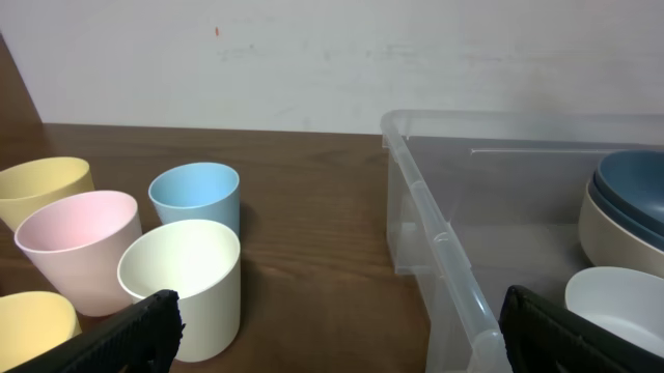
Relative to the gripper, where exactly is the yellow bowl @ (37, 314): left/right, above/below, ahead/behind? Give it in inches. No need to be exact.
Approximately 7 in left, 3 in down and 3 in forward.
How far away is the container @ (492, 170) from the hand's fingertips? Give it in inches. No need to be exact.
About 12 in straight-line.
In this wrist-cam shot, is the blue bowl @ (620, 219) on the left or the right side of the fingers?
Right, no doubt.
Suppose you drive the end effector forward by 3.3 in. Would you still come up short of the blue bowl @ (620, 219)? Answer yes or no.
yes
